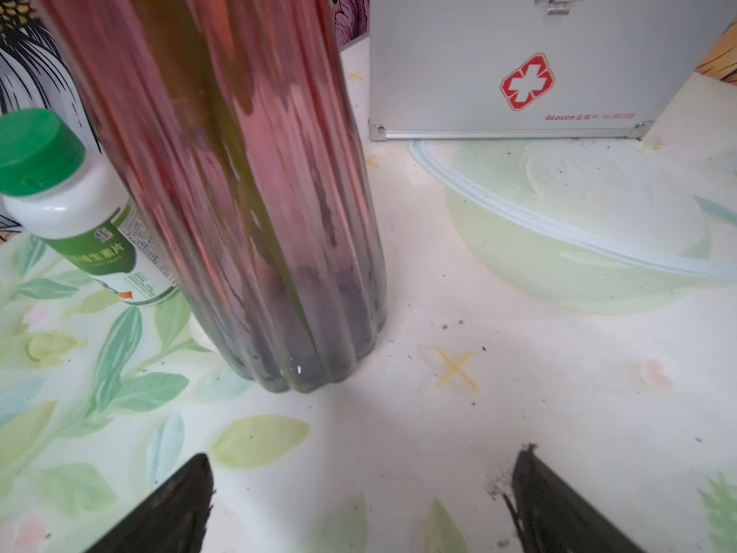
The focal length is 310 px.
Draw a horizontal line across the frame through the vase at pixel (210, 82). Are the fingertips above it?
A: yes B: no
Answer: B: no
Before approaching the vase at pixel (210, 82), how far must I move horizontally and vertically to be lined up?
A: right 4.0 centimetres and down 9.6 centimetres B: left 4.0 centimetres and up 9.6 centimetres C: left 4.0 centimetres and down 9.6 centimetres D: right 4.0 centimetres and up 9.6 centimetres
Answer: B: left 4.0 centimetres and up 9.6 centimetres
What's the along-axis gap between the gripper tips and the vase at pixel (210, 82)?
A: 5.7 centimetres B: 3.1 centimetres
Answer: B: 3.1 centimetres
